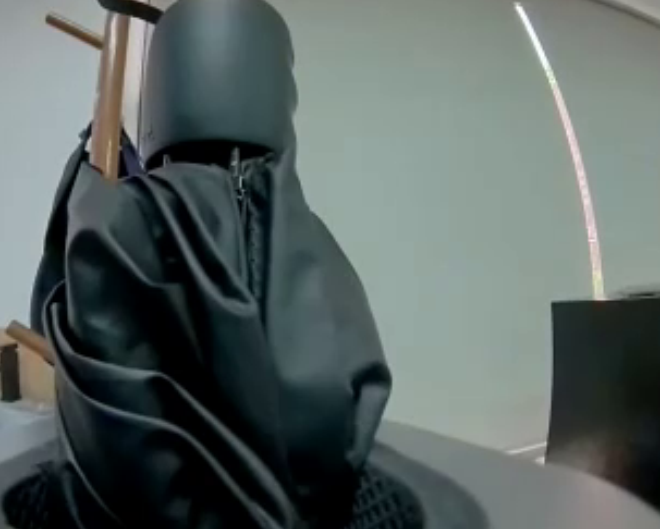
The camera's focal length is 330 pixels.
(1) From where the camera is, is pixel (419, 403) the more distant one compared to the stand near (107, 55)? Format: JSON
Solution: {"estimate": true}
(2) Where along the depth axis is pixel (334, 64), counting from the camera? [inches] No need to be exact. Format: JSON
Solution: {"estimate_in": 50}
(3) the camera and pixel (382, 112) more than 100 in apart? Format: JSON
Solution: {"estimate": false}
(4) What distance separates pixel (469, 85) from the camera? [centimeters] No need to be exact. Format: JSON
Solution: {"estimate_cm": 138}
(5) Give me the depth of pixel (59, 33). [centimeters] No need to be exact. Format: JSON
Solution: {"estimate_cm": 88}
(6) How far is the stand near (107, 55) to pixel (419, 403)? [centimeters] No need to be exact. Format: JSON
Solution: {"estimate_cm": 133}
